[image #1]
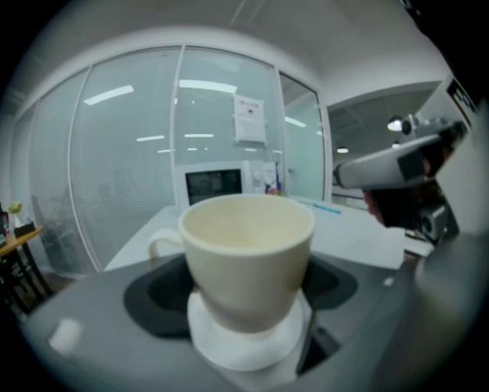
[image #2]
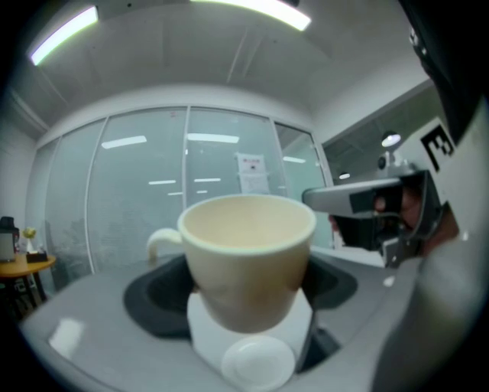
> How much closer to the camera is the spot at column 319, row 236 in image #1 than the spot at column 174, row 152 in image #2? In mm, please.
639
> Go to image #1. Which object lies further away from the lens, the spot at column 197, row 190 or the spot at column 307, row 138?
spot at column 307, row 138
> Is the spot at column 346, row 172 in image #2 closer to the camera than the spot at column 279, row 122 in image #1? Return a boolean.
False
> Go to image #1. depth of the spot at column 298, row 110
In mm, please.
1586
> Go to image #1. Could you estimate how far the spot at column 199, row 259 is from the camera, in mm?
78
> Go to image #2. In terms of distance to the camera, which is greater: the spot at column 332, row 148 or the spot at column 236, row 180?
spot at column 332, row 148
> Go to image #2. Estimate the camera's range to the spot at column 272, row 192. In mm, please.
1202
